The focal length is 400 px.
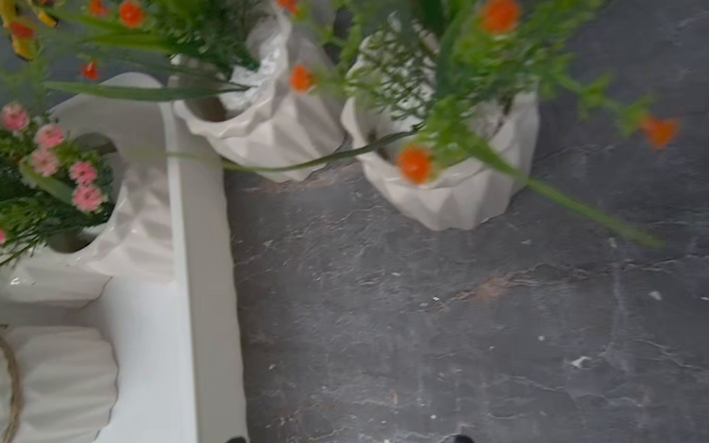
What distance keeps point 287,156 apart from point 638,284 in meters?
0.20

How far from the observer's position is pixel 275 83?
0.704 feet

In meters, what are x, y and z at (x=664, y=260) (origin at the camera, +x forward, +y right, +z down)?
(0.200, 0.154, 0.019)

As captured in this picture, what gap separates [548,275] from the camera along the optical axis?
21.7 cm

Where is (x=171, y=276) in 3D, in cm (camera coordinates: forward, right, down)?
(28.0, -12.9, 3.7)

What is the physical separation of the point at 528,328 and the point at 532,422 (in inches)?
1.76

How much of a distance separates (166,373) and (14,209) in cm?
14.8

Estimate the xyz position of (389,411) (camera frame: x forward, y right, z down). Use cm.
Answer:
(23.1, 2.1, 10.5)

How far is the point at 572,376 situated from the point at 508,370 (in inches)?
1.20

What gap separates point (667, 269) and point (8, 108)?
322mm

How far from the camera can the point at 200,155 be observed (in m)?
0.26

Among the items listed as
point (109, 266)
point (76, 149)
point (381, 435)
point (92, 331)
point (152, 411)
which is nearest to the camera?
point (76, 149)

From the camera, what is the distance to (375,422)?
0.763 ft

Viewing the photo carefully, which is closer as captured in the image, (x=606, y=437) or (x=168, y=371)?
(x=606, y=437)

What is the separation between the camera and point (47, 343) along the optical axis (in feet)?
0.90

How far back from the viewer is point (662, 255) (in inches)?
7.90

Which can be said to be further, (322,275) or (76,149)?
(322,275)

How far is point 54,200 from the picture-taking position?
21.0 cm

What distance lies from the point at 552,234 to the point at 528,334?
5.3cm

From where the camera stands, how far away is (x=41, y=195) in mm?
205

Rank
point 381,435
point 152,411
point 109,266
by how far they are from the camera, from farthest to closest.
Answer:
point 152,411
point 109,266
point 381,435

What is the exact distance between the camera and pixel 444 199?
0.19 m

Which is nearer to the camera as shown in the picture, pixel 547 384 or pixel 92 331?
pixel 547 384
